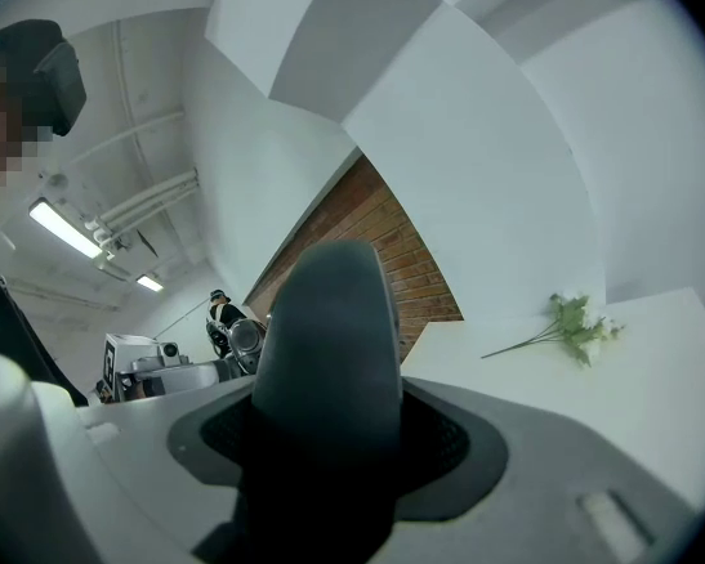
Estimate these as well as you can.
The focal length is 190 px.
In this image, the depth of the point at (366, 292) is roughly 3.7 in.
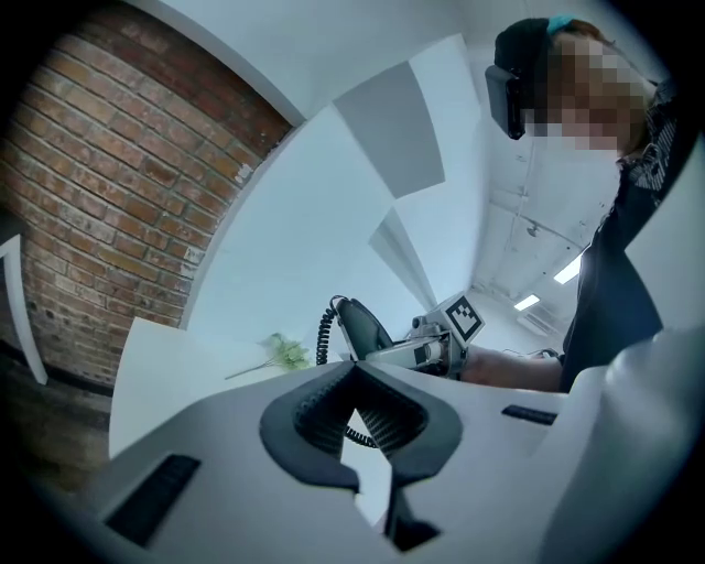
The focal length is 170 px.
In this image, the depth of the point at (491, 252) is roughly 109.0 in.
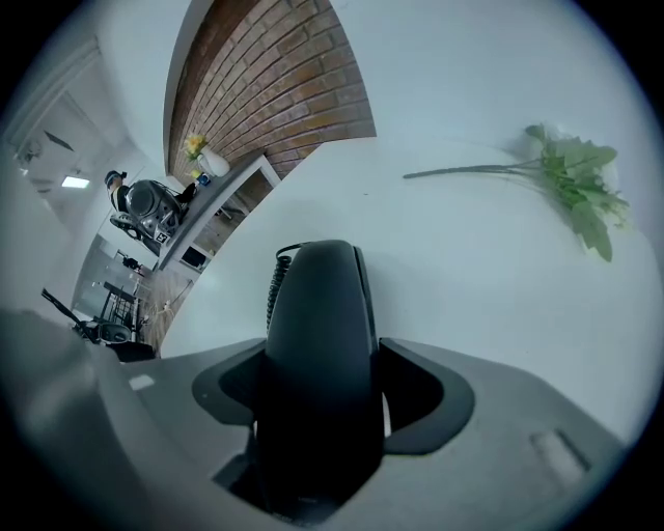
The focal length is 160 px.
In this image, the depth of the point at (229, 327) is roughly 6.2 in.
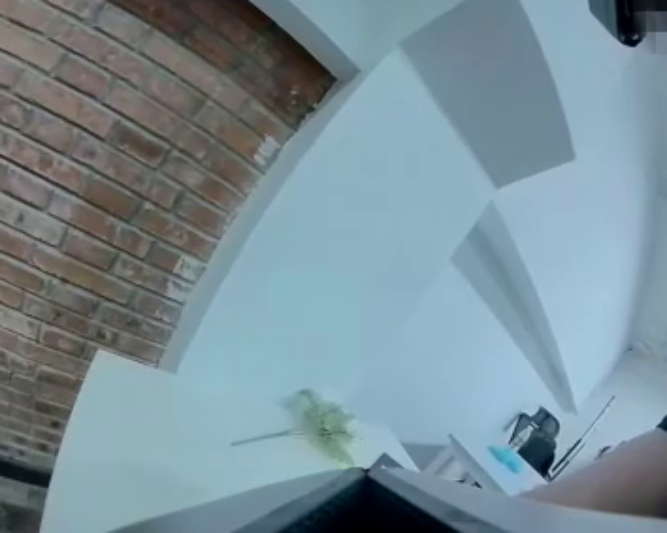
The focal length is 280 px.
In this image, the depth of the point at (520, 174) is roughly 23.2 in.
